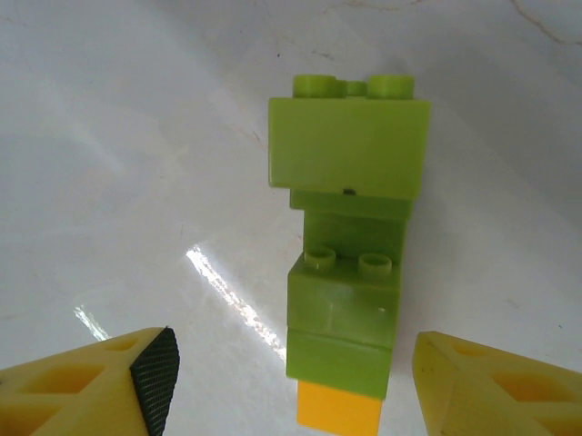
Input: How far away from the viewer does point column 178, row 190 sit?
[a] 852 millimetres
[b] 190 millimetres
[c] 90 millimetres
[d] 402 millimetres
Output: [b]
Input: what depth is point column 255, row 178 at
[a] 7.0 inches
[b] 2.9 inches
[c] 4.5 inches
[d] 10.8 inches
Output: [a]
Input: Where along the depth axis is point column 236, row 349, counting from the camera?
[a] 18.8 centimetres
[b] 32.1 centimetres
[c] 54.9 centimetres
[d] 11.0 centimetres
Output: [a]
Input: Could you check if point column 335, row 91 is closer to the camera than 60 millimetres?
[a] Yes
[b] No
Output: [b]
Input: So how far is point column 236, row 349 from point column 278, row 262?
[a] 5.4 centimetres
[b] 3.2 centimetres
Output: [a]
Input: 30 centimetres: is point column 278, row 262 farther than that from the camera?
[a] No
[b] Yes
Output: [a]
